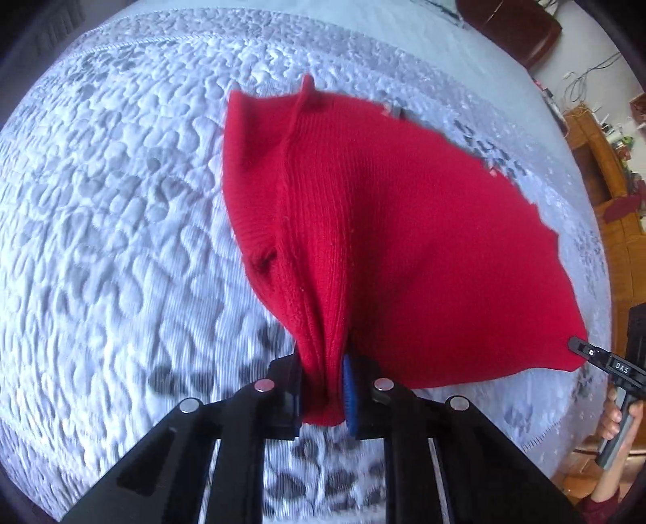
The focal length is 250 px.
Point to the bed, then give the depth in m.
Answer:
(121, 242), 0.129 m

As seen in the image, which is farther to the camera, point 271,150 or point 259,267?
point 271,150

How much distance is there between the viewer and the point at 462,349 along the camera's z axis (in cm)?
14.4

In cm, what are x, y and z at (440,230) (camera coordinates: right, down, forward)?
(8.6, -3.2, 16.4)

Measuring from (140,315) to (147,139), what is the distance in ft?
0.478

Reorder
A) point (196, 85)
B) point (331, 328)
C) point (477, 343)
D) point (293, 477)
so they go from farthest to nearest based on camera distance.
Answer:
point (196, 85) > point (477, 343) > point (293, 477) > point (331, 328)

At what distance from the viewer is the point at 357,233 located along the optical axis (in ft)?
0.437

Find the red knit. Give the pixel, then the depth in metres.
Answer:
[363,242], 0.137 metres

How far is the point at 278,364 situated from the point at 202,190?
0.138 metres

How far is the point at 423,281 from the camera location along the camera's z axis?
0.148m

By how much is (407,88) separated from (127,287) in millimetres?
402

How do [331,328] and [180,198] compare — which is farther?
[180,198]

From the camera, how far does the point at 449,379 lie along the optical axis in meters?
0.146

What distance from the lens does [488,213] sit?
0.191 m

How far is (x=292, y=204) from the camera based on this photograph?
0.127 metres

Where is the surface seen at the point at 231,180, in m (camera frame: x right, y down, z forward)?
(-0.059, -0.061, 0.145)

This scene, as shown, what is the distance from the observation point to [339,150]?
0.151 meters

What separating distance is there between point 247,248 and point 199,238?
0.161 ft

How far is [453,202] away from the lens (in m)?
0.179
